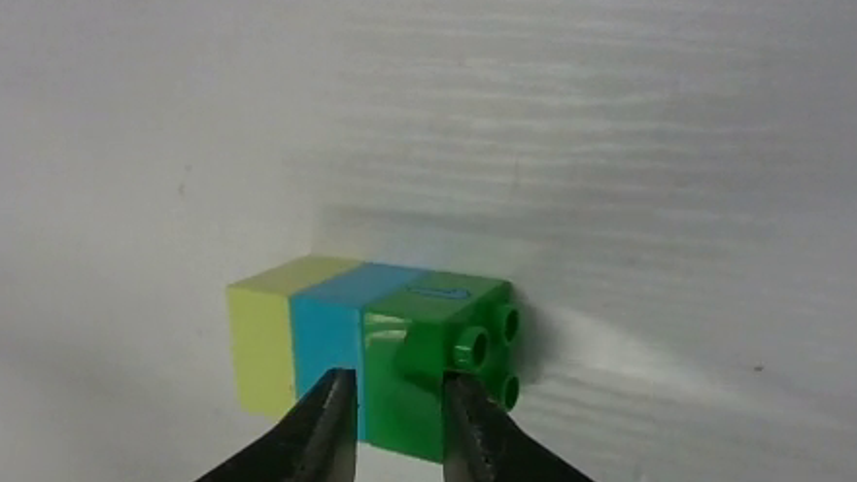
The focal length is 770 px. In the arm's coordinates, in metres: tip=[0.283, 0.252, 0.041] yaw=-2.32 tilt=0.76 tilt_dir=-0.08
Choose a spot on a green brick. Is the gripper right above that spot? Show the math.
Green brick: pixel (424, 333)
Going straight down, the gripper lands at: (416, 375)
Offset right in the picture ≈ 0.002 m
Offset up in the picture ≈ 0.009 m
Picture right, in the arm's axes = (cos(yaw), sin(yaw)) = (cos(-2.32), sin(-2.32)) = (-0.681, -0.732)
Picture up, in the arm's axes = (-sin(yaw), cos(yaw)) = (0.732, -0.681)
Move = offset right · picture right + offset up · picture up = 0.002 · (-0.681, -0.732) + 0.009 · (0.732, -0.681) = (0.005, -0.008) m
New position = tip + move = (0.283, 0.252) + (0.005, -0.008) = (0.288, 0.244) m
Length of the move = √(0.005² + (-0.008)²) = 0.009 m
Lined up (within 0.02 m)? 0.009 < 0.02, so yes
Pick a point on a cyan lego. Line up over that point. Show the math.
Cyan lego: pixel (329, 343)
Going straight down, the gripper lands at: (416, 375)
Offset right in the picture ≈ -0.021 m
Offset up in the picture ≈ 0.004 m
Picture right, in the arm's axes = (cos(yaw), sin(yaw)) = (cos(-2.32), sin(-2.32)) = (-0.681, -0.732)
Picture up, in the arm's axes = (-sin(yaw), cos(yaw)) = (0.732, -0.681)
Move = offset right · picture right + offset up · picture up = -0.021 · (-0.681, -0.732) + 0.004 · (0.732, -0.681) = (0.017, 0.013) m
New position = tip + move = (0.283, 0.252) + (0.017, 0.013) = (0.300, 0.265) m
Length of the move = √(0.017² + 0.013²) = 0.021 m
Already lined up (within 0.02 m)? 0.021 ≥ 0.02, so no
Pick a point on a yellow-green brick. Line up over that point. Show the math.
Yellow-green brick: pixel (259, 302)
Going straight down, the gripper lands at: (416, 375)
Offset right in the picture ≈ -0.041 m
Offset up in the picture ≈ 0.009 m
Picture right, in the arm's axes = (cos(yaw), sin(yaw)) = (cos(-2.32), sin(-2.32)) = (-0.681, -0.732)
Picture up, in the arm's axes = (-sin(yaw), cos(yaw)) = (0.732, -0.681)
Move = offset right · picture right + offset up · picture up = -0.041 · (-0.681, -0.732) + 0.009 · (0.732, -0.681) = (0.035, 0.024) m
New position = tip + move = (0.283, 0.252) + (0.035, 0.024) = (0.318, 0.276) m
Length of the move = √(0.035² + 0.024²) = 0.042 m
Already lined up (within 0.02 m)? 0.042 ≥ 0.02, so no
